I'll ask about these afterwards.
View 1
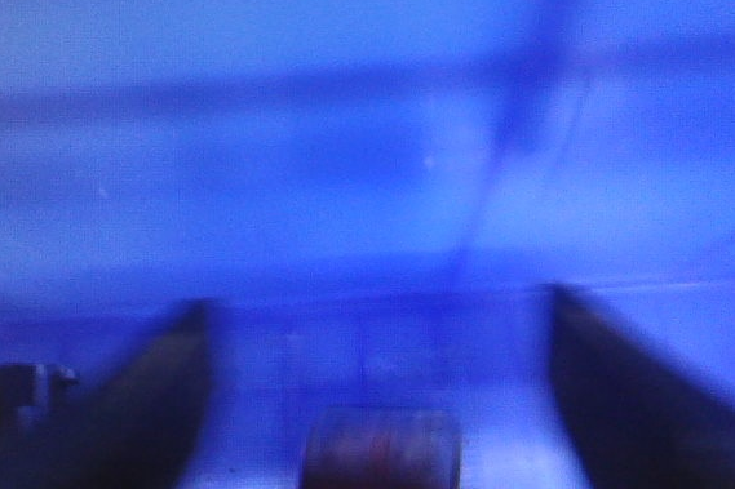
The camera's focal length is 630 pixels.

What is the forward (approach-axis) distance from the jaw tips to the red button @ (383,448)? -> 2.5 centimeters
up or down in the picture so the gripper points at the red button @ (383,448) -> down
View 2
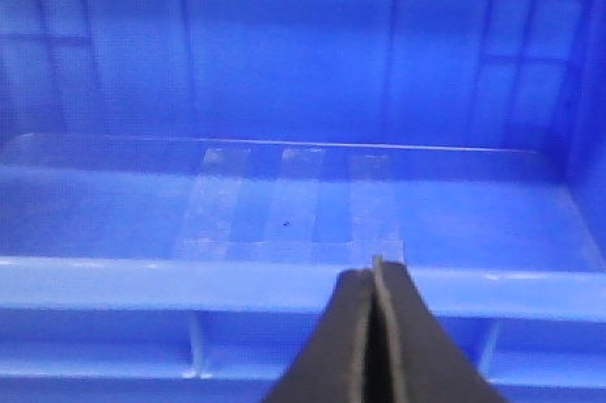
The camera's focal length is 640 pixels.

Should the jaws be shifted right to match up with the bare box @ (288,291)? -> no
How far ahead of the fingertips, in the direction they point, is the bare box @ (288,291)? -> 1.4 centimeters
